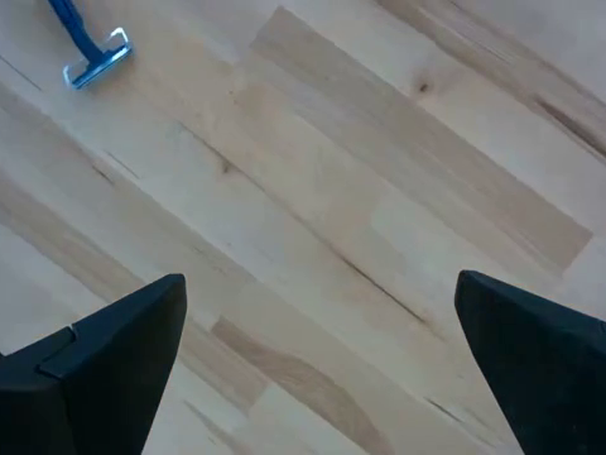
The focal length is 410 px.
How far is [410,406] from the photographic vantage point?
244 mm

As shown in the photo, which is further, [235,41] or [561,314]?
[235,41]

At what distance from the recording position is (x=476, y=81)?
23.0 centimetres

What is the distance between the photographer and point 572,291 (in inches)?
9.20

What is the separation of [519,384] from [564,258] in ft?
0.572

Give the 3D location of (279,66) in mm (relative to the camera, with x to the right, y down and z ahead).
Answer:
(-14, -92, 236)

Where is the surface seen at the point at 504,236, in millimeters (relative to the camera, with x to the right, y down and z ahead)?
(113, 5, 234)

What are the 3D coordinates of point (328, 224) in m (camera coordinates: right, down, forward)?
(0.015, -0.002, 0.240)

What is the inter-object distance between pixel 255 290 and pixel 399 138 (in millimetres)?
121

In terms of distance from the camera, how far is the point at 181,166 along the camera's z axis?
0.243m

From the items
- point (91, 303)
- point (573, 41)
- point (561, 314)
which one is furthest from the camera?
point (91, 303)

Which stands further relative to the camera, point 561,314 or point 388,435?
point 388,435

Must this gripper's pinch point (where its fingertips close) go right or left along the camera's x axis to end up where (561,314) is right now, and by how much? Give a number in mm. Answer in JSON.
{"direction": "right", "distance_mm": 45}

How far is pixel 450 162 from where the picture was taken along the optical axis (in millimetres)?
233

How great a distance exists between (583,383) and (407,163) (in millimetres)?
172

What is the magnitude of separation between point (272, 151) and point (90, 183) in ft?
0.372

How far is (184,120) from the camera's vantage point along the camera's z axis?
24.1 centimetres

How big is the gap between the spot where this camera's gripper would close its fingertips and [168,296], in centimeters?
4.2

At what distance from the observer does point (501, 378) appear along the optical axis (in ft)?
0.324

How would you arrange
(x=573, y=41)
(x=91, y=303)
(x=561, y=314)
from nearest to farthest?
(x=561, y=314)
(x=573, y=41)
(x=91, y=303)

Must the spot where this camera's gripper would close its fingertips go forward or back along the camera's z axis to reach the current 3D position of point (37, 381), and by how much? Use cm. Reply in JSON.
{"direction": "back", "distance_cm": 5.5}

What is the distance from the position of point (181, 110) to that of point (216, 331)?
13.3cm

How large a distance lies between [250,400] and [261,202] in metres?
0.120

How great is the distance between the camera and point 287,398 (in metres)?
0.248

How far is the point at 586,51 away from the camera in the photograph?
0.739 ft

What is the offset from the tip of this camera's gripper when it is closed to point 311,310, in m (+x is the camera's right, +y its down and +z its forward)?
(-0.003, 0.030, 0.134)
